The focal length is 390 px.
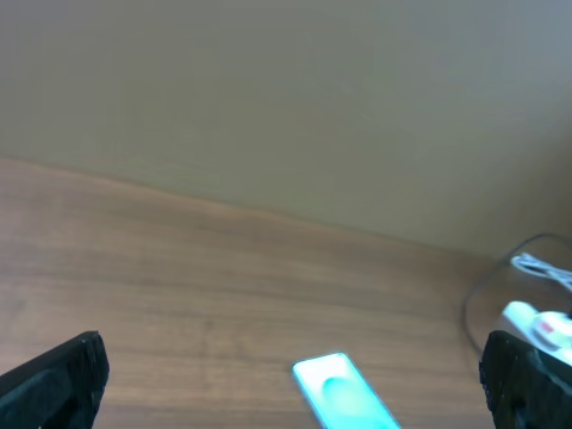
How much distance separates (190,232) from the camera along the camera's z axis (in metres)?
0.539

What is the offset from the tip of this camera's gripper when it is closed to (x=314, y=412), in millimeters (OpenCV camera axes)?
(23, 144, 249)

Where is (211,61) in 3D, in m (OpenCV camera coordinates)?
(-0.104, -0.215, 0.544)

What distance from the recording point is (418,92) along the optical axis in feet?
2.070

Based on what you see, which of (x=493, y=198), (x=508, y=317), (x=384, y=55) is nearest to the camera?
(x=384, y=55)

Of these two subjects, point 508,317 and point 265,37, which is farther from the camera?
point 508,317

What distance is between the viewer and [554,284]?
0.855 metres

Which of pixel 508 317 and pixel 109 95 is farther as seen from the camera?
pixel 508 317

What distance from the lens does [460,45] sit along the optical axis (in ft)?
1.992

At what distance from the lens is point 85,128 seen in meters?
0.554

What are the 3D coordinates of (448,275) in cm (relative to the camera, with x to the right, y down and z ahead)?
(30.0, 11.3, 70.2)

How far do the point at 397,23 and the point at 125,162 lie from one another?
45.9 cm

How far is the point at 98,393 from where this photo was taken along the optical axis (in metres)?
0.093

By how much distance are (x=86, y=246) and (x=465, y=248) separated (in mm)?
731

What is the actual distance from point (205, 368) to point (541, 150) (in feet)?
2.458

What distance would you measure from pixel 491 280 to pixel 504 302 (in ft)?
0.240

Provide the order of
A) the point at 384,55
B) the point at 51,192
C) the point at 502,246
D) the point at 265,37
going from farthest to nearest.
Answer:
the point at 502,246 > the point at 384,55 > the point at 265,37 > the point at 51,192

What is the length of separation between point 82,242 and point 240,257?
0.190m

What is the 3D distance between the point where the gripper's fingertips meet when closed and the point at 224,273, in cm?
39.7

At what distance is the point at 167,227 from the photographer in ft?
1.743

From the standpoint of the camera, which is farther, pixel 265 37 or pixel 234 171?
pixel 234 171

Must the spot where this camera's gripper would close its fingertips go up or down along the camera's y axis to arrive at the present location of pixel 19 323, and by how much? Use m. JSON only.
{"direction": "down", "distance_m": 0.057}

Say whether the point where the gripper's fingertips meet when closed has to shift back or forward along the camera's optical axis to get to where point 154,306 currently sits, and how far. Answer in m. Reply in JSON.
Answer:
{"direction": "forward", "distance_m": 0.300}

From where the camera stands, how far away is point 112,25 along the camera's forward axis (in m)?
0.499

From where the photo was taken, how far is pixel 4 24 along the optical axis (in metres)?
0.476

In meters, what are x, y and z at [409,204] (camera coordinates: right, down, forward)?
(0.238, -0.020, 0.738)

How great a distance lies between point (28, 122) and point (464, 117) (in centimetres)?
68.4
